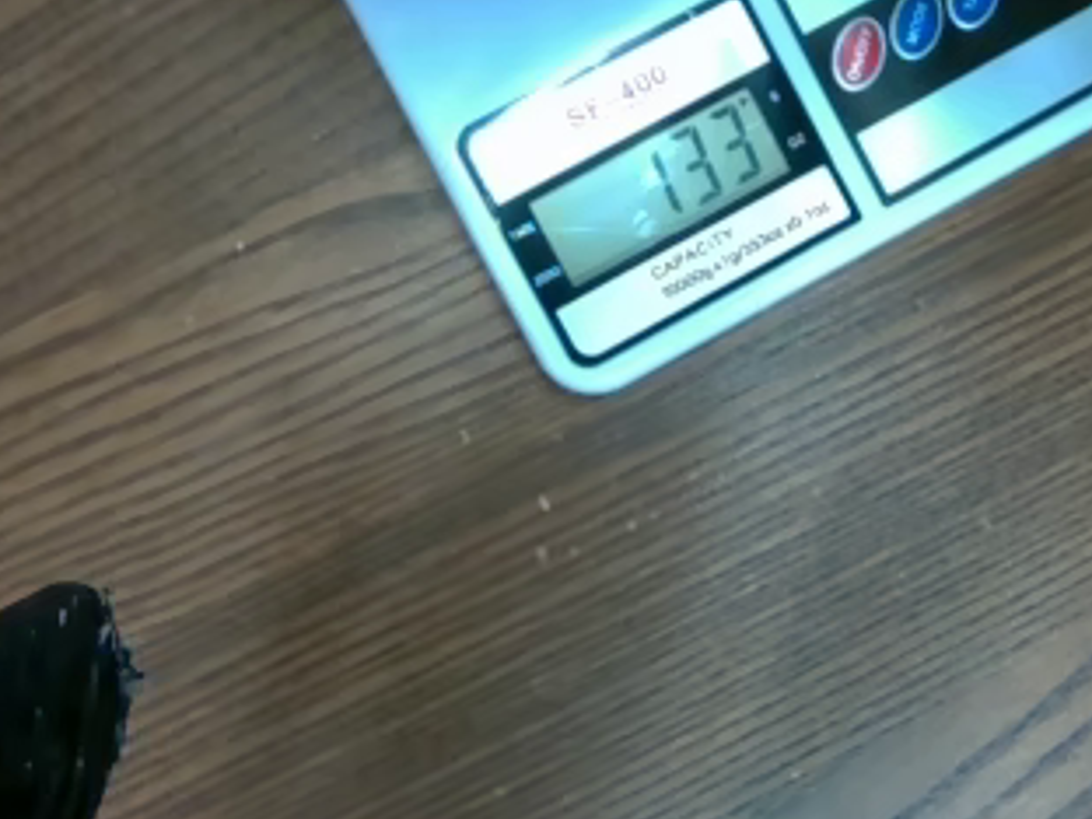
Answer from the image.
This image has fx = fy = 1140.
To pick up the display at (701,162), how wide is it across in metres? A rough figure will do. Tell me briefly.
A gripper closing on the display at (701,162) needs an opening of about 0.02 m.
